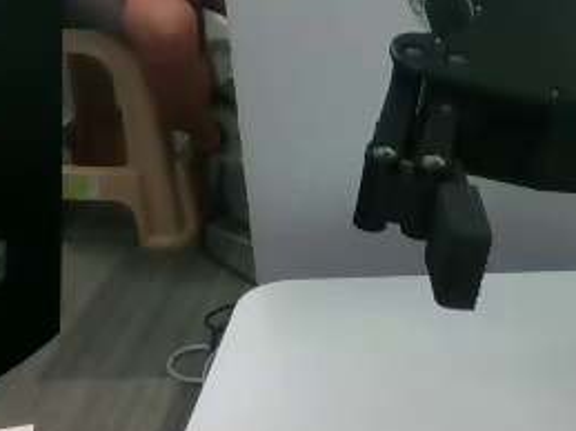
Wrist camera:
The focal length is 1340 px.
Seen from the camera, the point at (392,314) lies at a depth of 74.6 cm.
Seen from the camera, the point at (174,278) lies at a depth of 257.1 cm.
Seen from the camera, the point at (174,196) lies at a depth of 265.3 cm.
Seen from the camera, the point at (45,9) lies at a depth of 87.8 cm.
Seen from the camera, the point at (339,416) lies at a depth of 65.9 cm.
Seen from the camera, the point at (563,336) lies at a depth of 70.3 cm.
